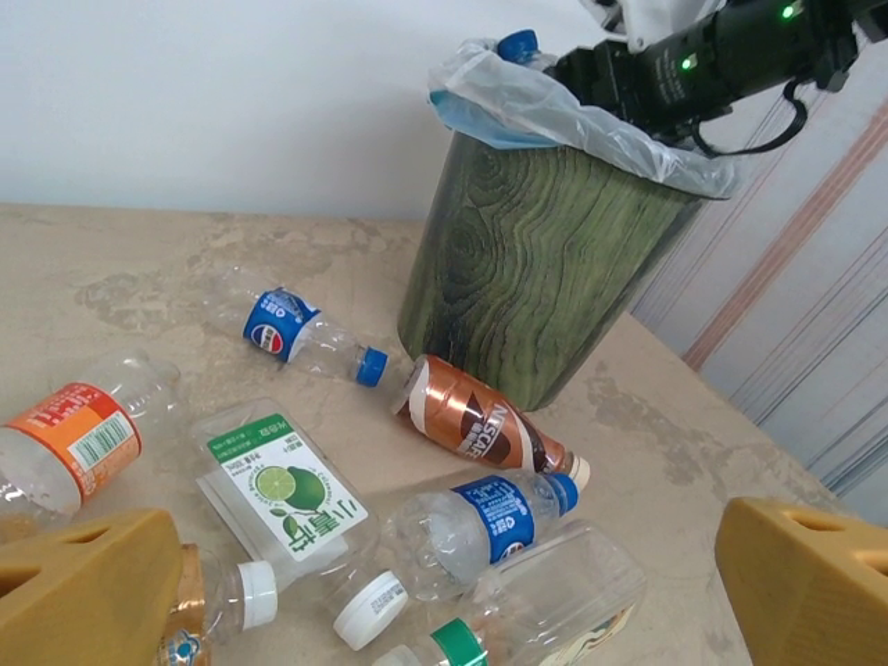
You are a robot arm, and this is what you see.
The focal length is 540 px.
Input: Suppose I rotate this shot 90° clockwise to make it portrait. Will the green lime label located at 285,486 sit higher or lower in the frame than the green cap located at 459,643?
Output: higher
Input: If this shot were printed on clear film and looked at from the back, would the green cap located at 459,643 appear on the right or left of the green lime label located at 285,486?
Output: left
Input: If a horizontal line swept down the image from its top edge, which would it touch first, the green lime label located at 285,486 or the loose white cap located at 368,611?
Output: the green lime label
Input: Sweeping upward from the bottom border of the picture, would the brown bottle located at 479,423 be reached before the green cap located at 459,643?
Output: no
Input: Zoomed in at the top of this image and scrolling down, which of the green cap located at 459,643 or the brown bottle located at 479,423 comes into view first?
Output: the brown bottle
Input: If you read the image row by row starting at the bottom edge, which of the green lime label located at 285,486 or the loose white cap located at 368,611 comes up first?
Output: the loose white cap
